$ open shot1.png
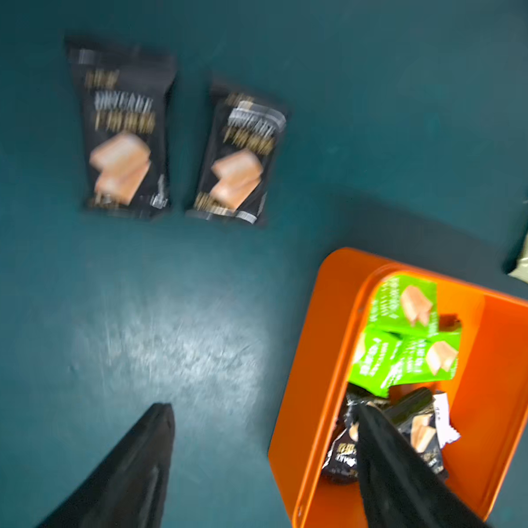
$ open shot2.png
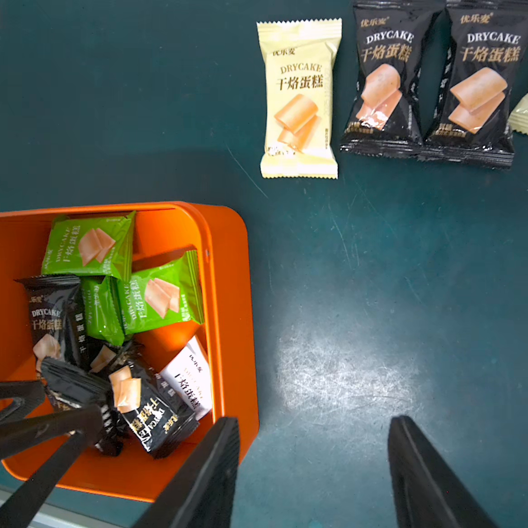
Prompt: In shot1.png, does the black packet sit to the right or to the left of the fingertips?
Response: left

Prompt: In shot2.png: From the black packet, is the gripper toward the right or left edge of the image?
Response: left

